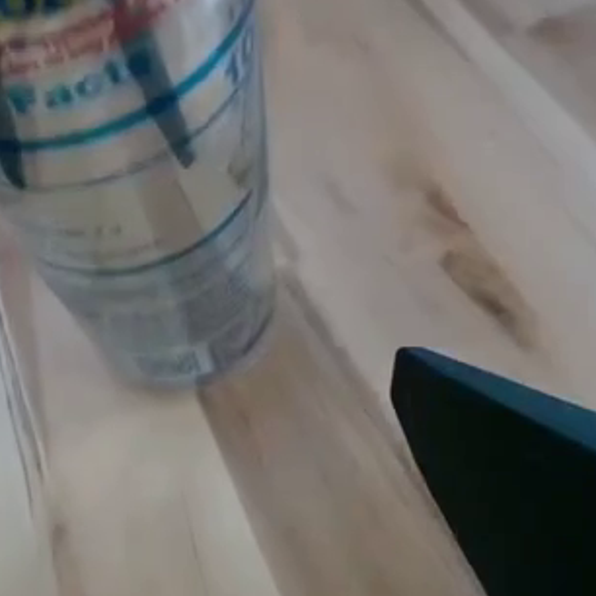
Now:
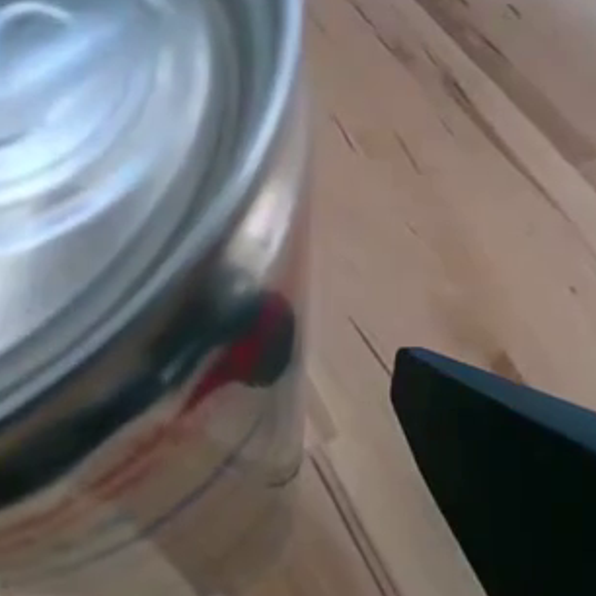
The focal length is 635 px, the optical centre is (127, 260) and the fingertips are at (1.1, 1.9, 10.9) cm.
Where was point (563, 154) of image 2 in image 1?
[488, 32]
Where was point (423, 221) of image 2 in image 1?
[372, 91]
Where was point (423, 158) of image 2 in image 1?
[368, 39]
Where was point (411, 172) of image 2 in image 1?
[362, 53]
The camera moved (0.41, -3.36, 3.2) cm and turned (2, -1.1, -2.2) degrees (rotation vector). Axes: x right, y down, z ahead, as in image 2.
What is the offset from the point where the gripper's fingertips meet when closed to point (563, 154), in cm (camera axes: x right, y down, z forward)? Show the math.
In image 1: (488, 32)
Lens distortion: small
With the camera's turn undone = (488, 32) rotated by (-2, 1.1, 2.2) degrees = (508, 68)
Shift in y = 68 - 154 = -86 px
Pixels from centre = 68 - 260 = -192 px
Depth = (focal length × move down - pixels from centre × move ahead) / shift = (635 × (-3.36) - (-192) × 3.2) / (-86) = (-2133.6 - (-614.4)) / (-86) = -1519.2 / (-86) = 17.7 cm
Right of the camera ≈ 12.3 cm
Down from the camera ≈ -3.0 cm
Offset = (right, down, depth) - fingertips = (12.3, -3.0, 17.7) - (1.1, 1.9, 10.9) = (11.2, -4.9, 6.8) cm
Is that point where the fingertips would close? no
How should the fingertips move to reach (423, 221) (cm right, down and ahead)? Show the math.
In image 1: (372, 91)
Lens distortion: small
With the camera's turn undone = (372, 91) rotated by (-2, 1.1, 2.2) degrees = (390, 123)
Shift in y = 123 - 221 = -98 px
Pixels from centre = 123 - 260 = -137 px
Depth = (focal length × move down - pixels from centre × move ahead) / shift = (635 × (-3.36) - (-137) × 3.2) / (-98) = (-2133.6 - (-438.4)) / (-98) = -1695.2 / (-98) = 17.3 cm
Right of the camera = (x - centre x) × depth / focal length = (423 - 127) × 17.3 / 635 = 8.1 cm
Down from the camera = (y - centre y) × depth / focal length = (221 - 260) × 17.3 / 635 = -1.1 cm
Offset = (right, down, depth) - fingertips = (8.1, -1.1, 17.3) - (1.1, 1.9, 10.9) = (7.0, -3.0, 6.4) cm
Is that point where the fingertips would close? no
